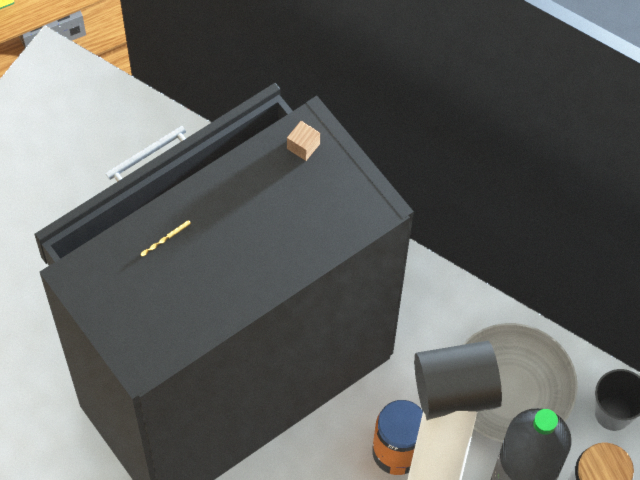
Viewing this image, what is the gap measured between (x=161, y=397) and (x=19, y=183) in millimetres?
734

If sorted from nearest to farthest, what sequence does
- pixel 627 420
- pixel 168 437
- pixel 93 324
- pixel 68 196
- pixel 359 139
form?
pixel 93 324, pixel 168 437, pixel 627 420, pixel 68 196, pixel 359 139

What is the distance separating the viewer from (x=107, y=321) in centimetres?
224.7

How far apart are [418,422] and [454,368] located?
0.529 m

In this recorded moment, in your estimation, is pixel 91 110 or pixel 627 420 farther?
pixel 91 110

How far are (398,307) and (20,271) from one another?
24.04 inches

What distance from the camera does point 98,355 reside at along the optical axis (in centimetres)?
224.2

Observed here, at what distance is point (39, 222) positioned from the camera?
2.846 metres

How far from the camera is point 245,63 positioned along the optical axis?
10.379 feet

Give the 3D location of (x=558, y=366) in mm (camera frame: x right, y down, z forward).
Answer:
(355, 189, 2736)

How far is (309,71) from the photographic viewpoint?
120.02 inches

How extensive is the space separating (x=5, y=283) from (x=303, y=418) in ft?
1.653

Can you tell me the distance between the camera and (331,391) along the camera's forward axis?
2701 millimetres

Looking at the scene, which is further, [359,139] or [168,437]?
[359,139]

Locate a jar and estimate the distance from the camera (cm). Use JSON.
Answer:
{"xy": [396, 436], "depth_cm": 256.8}

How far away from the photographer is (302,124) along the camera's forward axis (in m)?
2.332

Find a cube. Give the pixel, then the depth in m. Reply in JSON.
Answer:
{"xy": [303, 140], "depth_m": 2.322}

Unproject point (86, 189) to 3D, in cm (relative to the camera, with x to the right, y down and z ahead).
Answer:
(-36.5, -7.9, 287.2)

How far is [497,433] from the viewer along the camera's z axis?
2.695 metres
